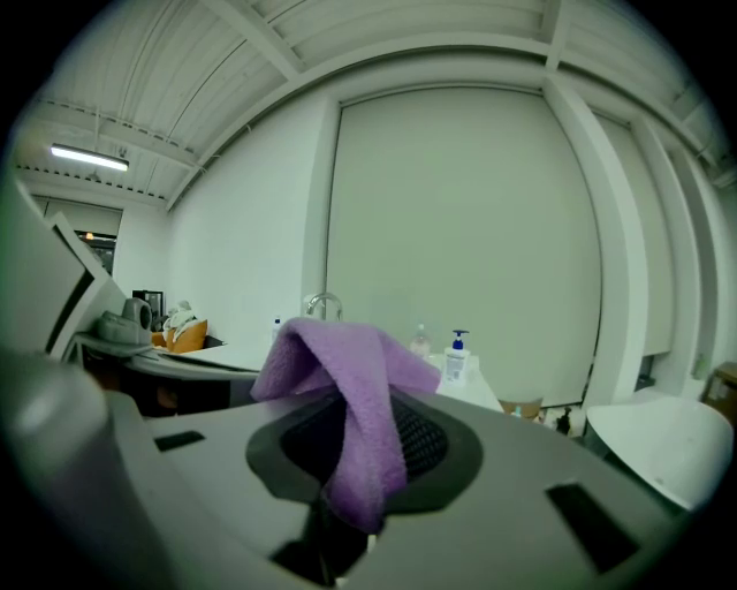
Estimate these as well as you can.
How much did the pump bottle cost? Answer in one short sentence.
The photo can't show what the pump bottle cost.

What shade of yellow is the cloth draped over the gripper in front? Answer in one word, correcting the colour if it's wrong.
Purple

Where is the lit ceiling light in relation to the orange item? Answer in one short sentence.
The lit ceiling light is above the orange item, on the left side of the view.

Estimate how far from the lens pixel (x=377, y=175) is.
33 inches.

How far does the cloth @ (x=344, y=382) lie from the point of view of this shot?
3 inches.

